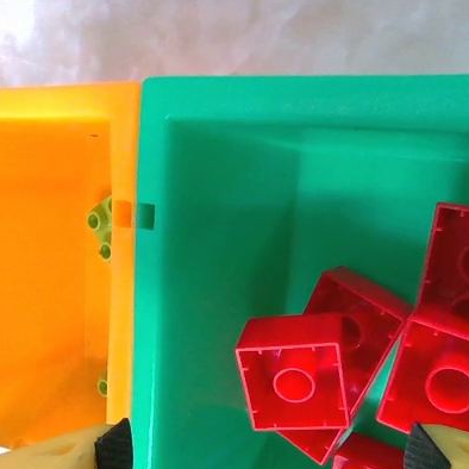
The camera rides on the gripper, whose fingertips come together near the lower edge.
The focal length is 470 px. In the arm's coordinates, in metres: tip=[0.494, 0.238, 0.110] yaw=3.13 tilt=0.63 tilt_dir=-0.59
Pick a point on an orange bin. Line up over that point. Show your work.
Orange bin: at (1, 218)
Spot straight below the gripper: (376, 356)
Gap right in the image ≈ -0.162 m
Gap up in the image ≈ 0.044 m
Image right, in the arm's axes = (cos(yaw), sin(yaw)) = (cos(3.13), sin(3.13)) = (-1.000, 0.012)
Image up, in the arm's axes = (-sin(yaw), cos(yaw)) = (-0.012, -1.000)
Move = gap right · image right + gap up · image up = -0.162 · (-1.000, 0.012) + 0.044 · (-0.012, -1.000) = (0.161, -0.046) m
New position = tip + move = (0.494, 0.238) + (0.161, -0.046) = (0.655, 0.192) m
Distance to move = √(0.161² + (-0.046)²) = 0.167 m
Already lined up (within 0.02 m)? 0.167 ≥ 0.02, so no
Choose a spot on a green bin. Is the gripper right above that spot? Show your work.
Green bin: at (218, 111)
Spot straight below the gripper: (376, 356)
Gap right in the image ≈ -0.022 m
Gap up in the image ≈ 0.070 m
Image right, in the arm's axes = (cos(yaw), sin(yaw)) = (cos(3.13), sin(3.13)) = (-1.000, 0.012)
Image up, in the arm's axes = (-sin(yaw), cos(yaw)) = (-0.012, -1.000)
Move = gap right · image right + gap up · image up = -0.022 · (-1.000, 0.012) + 0.070 · (-0.012, -1.000) = (0.021, -0.070) m
New position = tip + move = (0.494, 0.238) + (0.021, -0.070) = (0.515, 0.168) m
Distance to move = √(0.021² + (-0.070)²) = 0.073 m
Lined up (within 0.02 m)? 0.073 ≥ 0.02, so no
